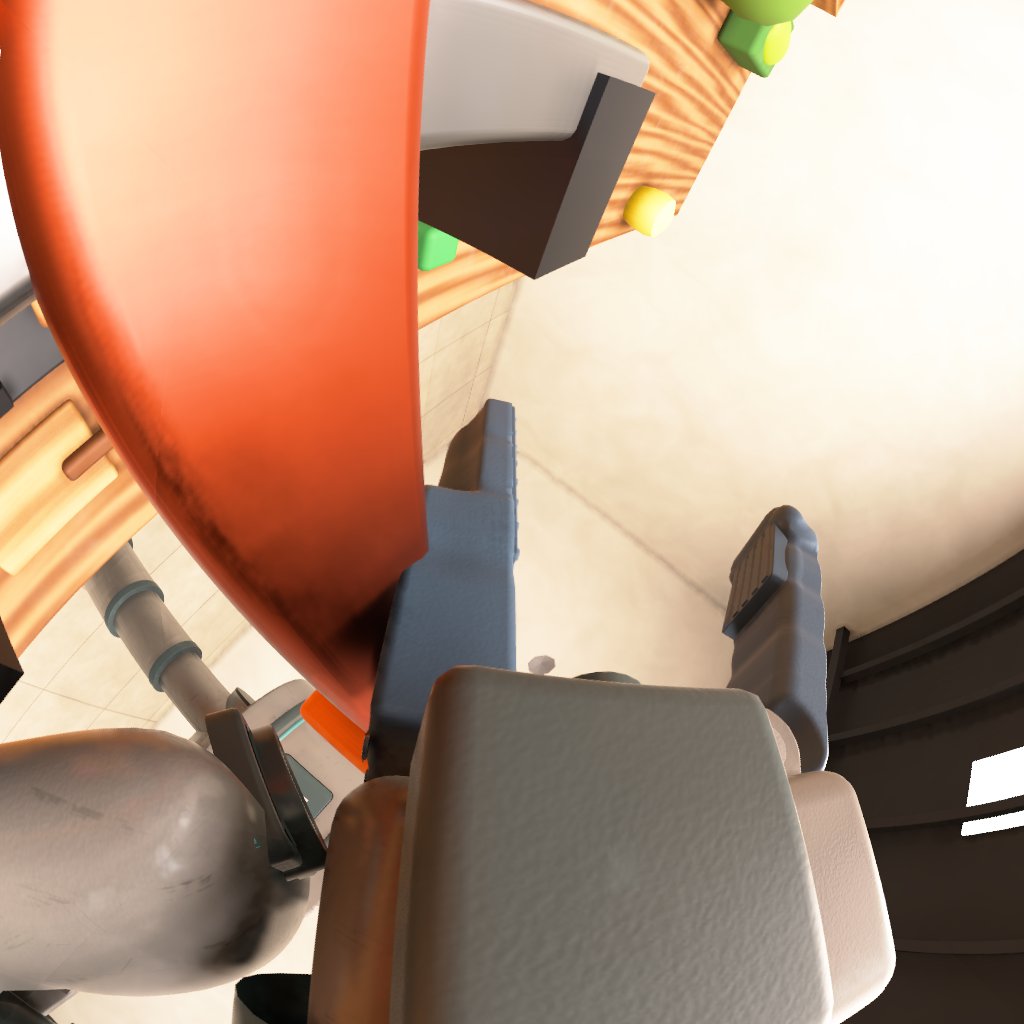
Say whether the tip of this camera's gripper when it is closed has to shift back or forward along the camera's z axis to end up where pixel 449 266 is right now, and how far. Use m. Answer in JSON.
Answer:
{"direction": "forward", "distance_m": 0.344}

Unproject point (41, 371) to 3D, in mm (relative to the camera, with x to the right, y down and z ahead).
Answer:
(-280, -84, 155)

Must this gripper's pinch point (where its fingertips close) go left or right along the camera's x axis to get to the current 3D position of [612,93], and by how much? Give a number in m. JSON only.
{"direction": "right", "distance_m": 0.017}

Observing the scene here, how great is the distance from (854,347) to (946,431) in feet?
2.196

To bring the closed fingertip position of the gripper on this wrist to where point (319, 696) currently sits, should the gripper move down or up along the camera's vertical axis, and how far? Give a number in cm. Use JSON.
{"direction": "down", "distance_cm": 8.6}

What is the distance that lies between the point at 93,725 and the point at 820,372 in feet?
13.058

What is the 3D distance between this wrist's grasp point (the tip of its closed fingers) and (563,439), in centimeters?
311.7

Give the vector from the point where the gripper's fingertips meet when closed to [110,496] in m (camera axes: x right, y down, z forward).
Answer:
(-0.329, 0.009, 0.121)

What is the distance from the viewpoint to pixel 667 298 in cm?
207.8

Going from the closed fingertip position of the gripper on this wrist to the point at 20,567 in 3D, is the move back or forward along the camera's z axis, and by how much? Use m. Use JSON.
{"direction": "forward", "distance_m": 0.047}

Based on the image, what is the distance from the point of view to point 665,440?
2683mm

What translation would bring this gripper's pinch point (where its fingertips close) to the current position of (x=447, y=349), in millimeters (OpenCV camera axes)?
(-361, -892, 2273)

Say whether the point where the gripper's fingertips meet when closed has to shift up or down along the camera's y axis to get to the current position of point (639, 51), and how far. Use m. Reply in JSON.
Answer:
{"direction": "up", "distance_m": 0.051}

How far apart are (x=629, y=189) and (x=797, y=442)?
193.3cm

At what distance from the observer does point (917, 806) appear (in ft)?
4.006

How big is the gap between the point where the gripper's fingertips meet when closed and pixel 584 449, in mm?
3070

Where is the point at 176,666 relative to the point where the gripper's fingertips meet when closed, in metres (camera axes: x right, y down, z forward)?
(-0.570, 0.285, 0.445)

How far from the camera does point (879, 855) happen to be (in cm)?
121.3

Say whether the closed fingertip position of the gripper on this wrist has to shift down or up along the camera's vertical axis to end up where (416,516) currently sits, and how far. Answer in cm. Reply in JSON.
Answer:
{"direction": "down", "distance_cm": 2.2}

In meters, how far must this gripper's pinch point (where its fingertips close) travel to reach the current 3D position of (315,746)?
0.592
